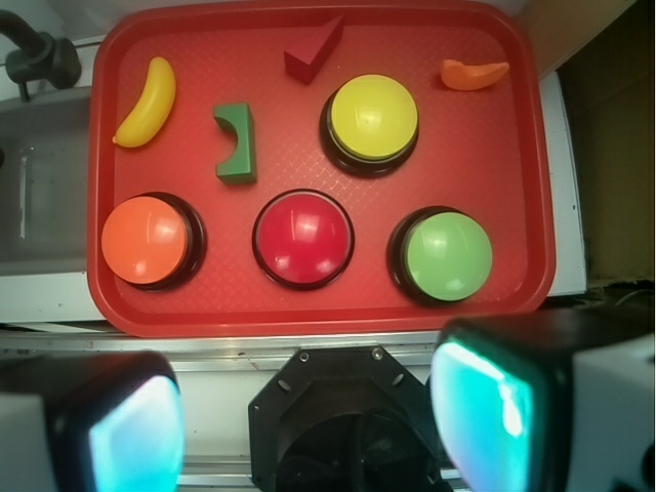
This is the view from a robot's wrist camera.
Prompt: Looking at this photo, what's the depth of the yellow banana?
Response: 297 mm

Prompt: how far apart the surface at 296,129 and the surface at 401,317
Response: 196 mm

Prompt: What distance is there between the surface at 173,297 and the orange button at 147,239?
Response: 64 mm

Prompt: Determine the distance from the surface at 151,331 to the surface at 340,154.
Response: 230 mm

Prompt: Depth reading at the yellow button at 374,117?
Response: 280 mm

